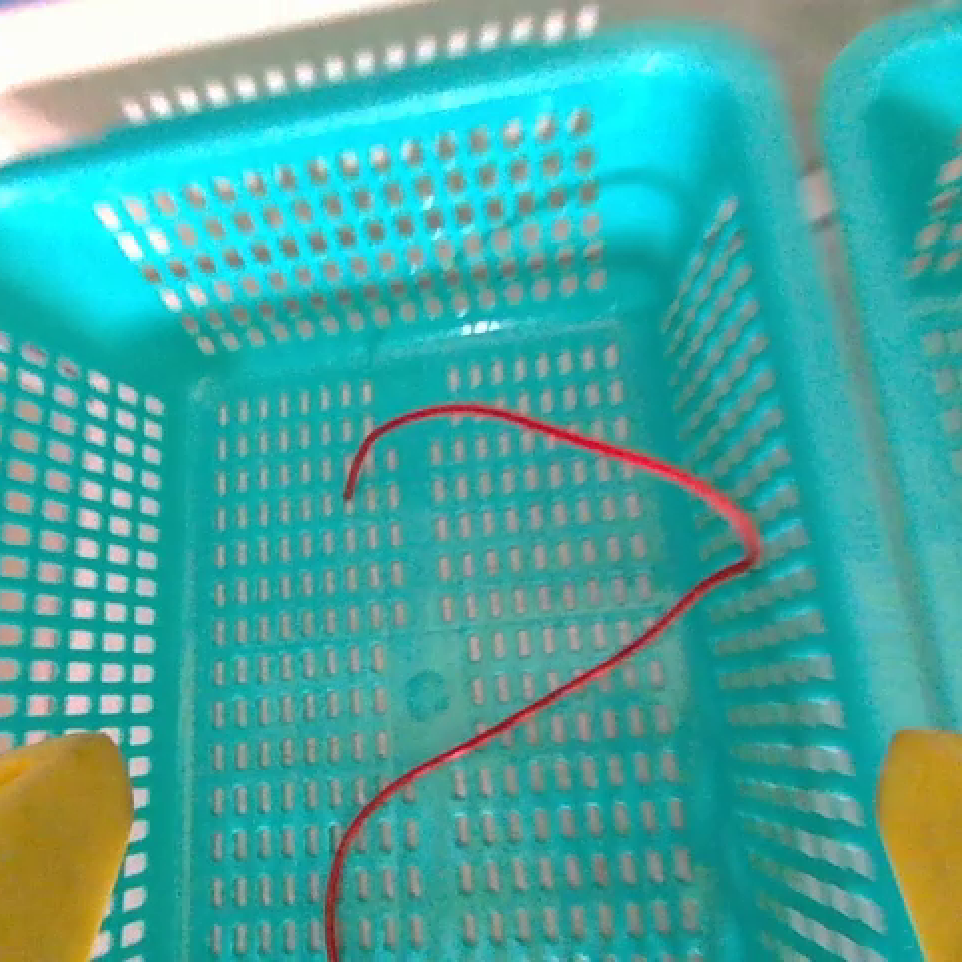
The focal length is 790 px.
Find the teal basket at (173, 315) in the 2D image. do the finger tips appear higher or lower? In the 2D image, the finger tips appear lower than the teal basket at (173, 315).
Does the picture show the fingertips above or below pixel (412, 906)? In the picture, the fingertips are above pixel (412, 906).
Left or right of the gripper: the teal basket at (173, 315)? It's left for the teal basket at (173, 315).
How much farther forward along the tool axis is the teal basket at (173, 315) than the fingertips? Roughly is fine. Around 9 in forward.
